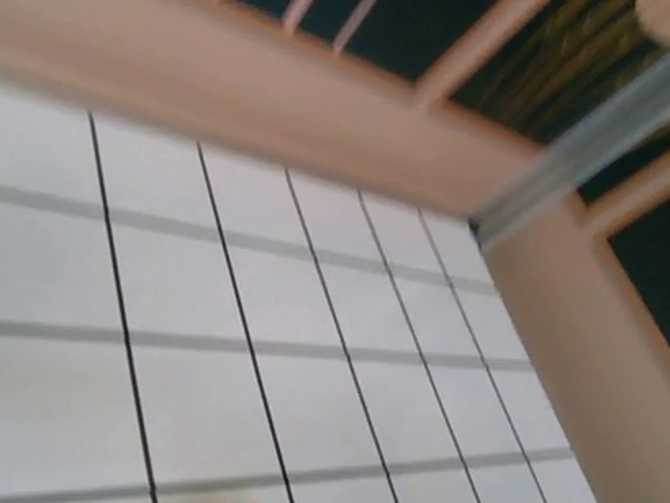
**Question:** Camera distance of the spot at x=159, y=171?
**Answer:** approximately 517 millimetres

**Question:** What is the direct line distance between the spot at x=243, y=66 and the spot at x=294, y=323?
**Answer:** approximately 227 millimetres

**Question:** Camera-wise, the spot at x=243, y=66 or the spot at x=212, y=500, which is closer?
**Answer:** the spot at x=212, y=500

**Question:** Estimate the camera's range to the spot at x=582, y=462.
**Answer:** approximately 760 millimetres

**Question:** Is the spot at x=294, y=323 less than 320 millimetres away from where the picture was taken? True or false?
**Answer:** false

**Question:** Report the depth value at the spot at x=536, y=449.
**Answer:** approximately 647 millimetres

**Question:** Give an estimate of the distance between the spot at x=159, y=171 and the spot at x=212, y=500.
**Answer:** approximately 266 millimetres

